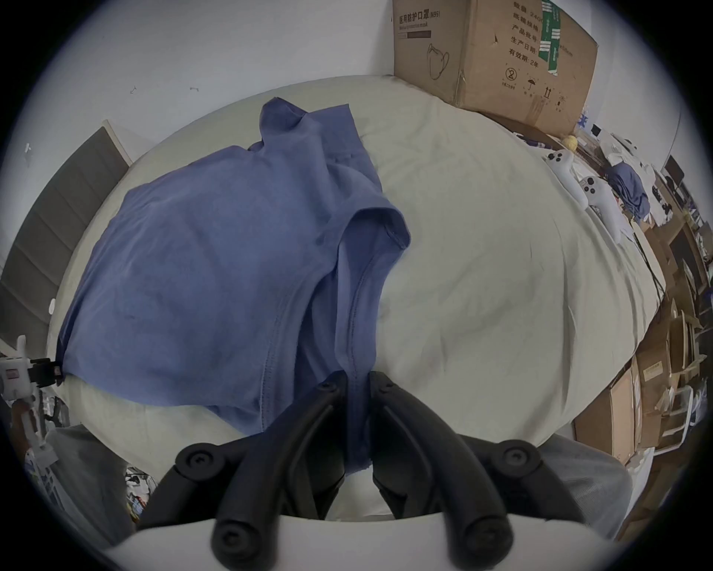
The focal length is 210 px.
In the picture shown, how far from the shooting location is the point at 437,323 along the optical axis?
0.134m

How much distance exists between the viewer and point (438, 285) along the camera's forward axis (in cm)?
14.6

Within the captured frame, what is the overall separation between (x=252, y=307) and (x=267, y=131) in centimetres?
26.8

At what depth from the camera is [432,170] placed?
0.208 metres

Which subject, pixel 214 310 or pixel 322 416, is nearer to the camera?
pixel 322 416

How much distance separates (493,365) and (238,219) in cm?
25.4

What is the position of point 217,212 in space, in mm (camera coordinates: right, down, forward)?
(-153, -81, 193)

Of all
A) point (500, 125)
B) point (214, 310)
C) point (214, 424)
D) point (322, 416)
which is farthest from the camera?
point (500, 125)

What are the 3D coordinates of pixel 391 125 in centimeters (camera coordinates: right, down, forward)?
(5.7, -25.6, 27.2)

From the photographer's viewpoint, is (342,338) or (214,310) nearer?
(342,338)

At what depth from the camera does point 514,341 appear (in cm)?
12.1

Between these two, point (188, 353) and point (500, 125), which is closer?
point (188, 353)

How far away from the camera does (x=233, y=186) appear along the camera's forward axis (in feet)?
0.684

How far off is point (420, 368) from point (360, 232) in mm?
106

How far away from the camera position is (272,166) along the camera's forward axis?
8.51 inches

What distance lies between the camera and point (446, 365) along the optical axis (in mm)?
120

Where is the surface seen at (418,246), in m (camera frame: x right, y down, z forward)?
(0.050, -0.031, 0.162)

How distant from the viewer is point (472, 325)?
0.428ft

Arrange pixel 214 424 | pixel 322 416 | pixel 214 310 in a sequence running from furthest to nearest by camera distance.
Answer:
pixel 214 310
pixel 214 424
pixel 322 416

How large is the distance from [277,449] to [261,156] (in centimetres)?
30.5

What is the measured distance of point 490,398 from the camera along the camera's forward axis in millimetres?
107

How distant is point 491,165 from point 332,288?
27.0 centimetres
